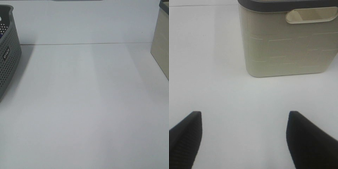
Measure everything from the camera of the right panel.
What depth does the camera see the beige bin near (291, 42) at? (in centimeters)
35.5 centimeters.

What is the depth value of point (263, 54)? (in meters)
0.380 meters.

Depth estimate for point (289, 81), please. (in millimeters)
465 millimeters.

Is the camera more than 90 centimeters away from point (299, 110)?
No.

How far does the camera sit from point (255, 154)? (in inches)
13.6 inches.

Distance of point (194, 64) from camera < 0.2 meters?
No.

